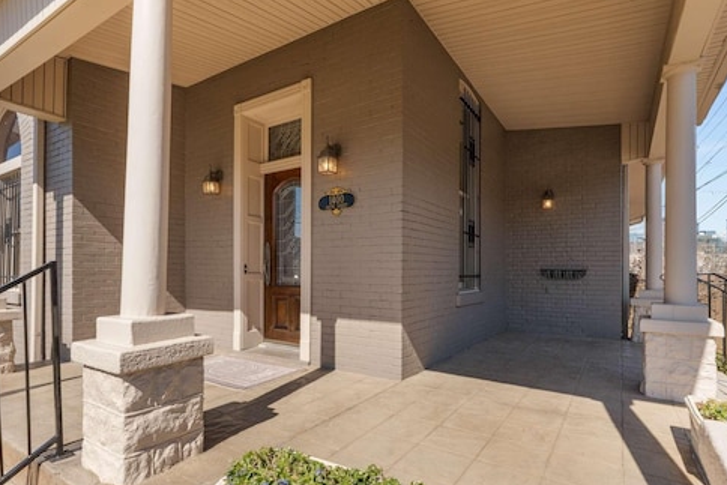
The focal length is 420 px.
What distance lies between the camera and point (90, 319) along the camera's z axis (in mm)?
4303

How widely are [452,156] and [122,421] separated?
4082 millimetres

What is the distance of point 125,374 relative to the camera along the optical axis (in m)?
1.90

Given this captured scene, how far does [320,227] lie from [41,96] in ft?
9.93

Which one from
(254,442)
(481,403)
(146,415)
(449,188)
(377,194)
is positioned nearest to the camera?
(146,415)

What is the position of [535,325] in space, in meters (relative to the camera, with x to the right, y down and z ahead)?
(2.72, 1.33, 6.69)

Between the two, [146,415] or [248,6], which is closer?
[146,415]

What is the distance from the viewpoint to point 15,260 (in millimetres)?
5012

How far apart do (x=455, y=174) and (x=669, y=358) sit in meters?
2.71

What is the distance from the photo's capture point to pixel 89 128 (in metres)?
4.45

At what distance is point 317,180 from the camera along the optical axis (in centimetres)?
424

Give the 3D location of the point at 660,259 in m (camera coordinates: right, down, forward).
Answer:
(4.42, 0.27, 6.40)

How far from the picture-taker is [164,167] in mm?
2262

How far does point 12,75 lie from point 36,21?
981mm

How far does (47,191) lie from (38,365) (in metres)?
1.83

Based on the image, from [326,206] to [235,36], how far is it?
1.95m

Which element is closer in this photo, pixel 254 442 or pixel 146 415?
pixel 146 415

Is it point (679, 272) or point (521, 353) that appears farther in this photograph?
point (521, 353)

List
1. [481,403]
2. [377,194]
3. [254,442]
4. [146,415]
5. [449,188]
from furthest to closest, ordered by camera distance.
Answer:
[449,188], [377,194], [481,403], [254,442], [146,415]

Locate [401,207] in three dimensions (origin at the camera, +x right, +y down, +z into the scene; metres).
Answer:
(0.33, -0.29, 3.72)

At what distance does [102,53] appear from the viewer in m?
4.39

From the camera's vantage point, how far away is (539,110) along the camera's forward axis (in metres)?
6.25

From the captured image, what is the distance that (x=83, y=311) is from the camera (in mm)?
4241
